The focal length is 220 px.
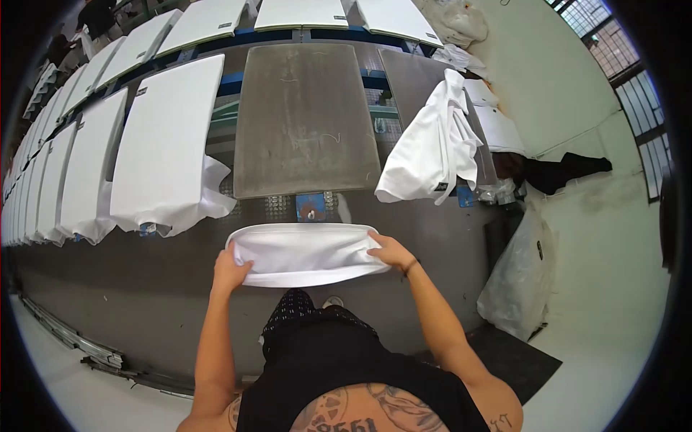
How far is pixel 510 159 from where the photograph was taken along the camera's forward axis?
5.056 ft

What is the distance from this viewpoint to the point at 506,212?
1534mm

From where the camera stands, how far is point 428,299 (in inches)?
16.08

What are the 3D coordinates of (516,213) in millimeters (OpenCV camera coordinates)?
(1508, -30, 1448)

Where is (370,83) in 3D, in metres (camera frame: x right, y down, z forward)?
(0.193, -0.832, 1.193)

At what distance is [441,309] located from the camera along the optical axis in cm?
38.8

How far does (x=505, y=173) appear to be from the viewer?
1.607 metres

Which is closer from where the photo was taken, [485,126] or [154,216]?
[154,216]

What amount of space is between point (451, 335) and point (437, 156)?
522 millimetres

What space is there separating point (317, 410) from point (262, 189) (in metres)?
0.504

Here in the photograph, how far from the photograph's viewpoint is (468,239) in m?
1.598

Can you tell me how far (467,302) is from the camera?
1.514 metres

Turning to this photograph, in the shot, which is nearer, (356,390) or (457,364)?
(356,390)

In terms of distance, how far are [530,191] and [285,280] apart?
2284 millimetres

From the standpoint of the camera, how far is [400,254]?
19.50 inches

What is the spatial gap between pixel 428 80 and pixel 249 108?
2.208ft

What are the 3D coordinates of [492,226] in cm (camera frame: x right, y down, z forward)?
(130.9, 8.7, 156.8)

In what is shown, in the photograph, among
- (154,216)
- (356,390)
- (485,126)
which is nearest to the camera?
(356,390)

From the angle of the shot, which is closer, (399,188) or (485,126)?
(399,188)

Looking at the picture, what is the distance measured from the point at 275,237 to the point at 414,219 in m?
1.485

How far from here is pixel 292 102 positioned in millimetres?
598

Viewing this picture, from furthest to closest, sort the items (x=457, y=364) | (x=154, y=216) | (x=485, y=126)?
(x=485, y=126) > (x=154, y=216) > (x=457, y=364)

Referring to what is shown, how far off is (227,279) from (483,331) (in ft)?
5.925
